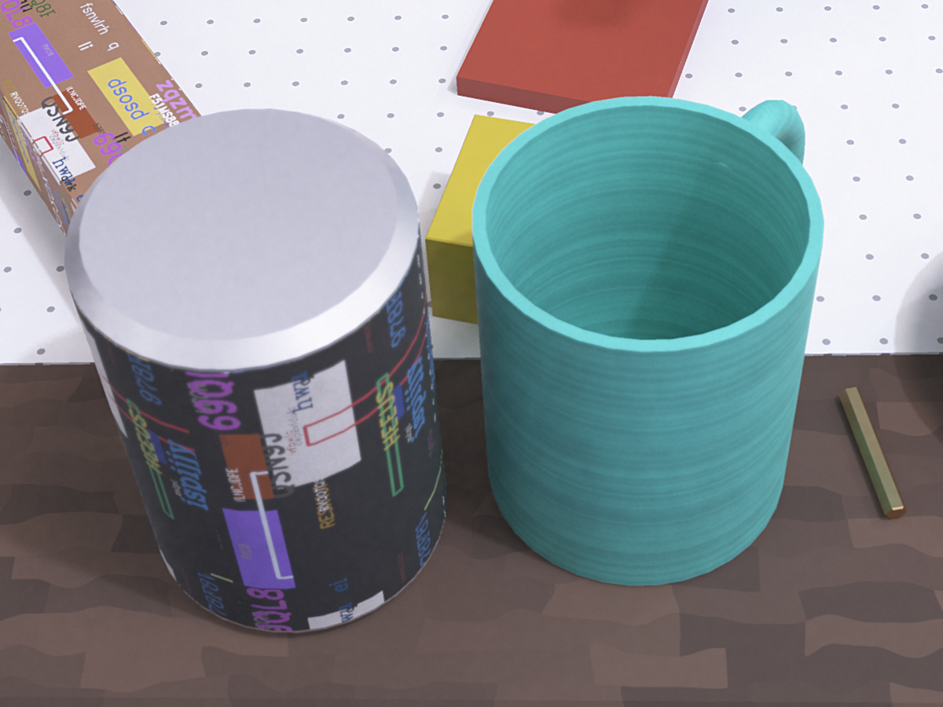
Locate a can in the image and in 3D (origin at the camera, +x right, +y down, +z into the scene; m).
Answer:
(268, 361), at (-0.040, 0.002, 0.334)

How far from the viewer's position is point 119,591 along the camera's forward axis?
1.401ft

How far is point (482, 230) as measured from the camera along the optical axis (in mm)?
373

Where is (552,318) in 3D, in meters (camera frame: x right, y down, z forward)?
(0.017, -0.007, 0.356)

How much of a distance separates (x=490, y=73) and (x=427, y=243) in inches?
3.78

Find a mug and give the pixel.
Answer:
(644, 265)

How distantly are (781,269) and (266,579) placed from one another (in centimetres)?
14.0

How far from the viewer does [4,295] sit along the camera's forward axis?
49.0 centimetres

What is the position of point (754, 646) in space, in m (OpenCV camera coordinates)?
(0.068, 0.070, 0.409)

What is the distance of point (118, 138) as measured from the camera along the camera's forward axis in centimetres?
47.7

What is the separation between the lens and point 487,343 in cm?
38.7

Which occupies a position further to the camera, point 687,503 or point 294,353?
point 687,503

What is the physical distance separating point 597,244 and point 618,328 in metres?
0.035

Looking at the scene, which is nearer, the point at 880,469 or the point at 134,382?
the point at 134,382

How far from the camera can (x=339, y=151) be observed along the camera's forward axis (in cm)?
36.5

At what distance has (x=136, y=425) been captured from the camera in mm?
364

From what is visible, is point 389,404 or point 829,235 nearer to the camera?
point 389,404

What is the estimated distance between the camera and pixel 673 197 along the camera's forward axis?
1.369 ft

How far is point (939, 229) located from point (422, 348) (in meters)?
0.189
